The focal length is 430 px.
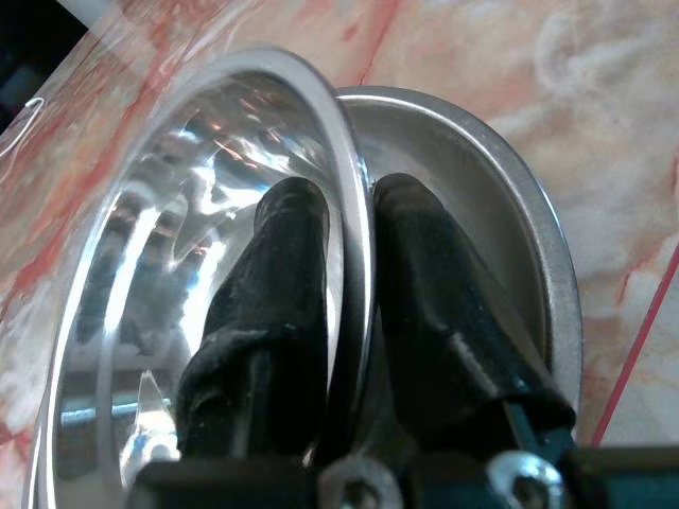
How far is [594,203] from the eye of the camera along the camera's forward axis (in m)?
0.12

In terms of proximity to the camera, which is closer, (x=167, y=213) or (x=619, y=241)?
(x=619, y=241)

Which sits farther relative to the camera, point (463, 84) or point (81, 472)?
point (463, 84)

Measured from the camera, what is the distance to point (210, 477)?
56 millimetres

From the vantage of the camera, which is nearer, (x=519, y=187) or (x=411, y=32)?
(x=519, y=187)

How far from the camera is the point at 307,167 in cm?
12.4

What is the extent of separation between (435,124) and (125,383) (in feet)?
0.47

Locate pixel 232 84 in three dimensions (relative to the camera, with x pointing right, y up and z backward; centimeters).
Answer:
(-3.0, 4.7, -12.1)

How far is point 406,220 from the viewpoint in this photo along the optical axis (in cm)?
7.2

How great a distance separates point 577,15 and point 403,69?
0.247 ft

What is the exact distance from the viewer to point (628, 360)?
98 mm

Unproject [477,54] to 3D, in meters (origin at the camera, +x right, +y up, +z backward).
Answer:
(0.062, 0.086, -0.185)

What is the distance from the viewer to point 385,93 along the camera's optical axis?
130 millimetres

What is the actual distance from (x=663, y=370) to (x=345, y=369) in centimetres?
7.7

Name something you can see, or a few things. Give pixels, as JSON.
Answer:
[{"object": "steel plate", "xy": [508, 244]}]

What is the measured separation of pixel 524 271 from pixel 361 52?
17.5 cm

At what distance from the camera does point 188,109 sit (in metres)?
0.14

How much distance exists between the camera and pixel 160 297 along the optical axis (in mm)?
167
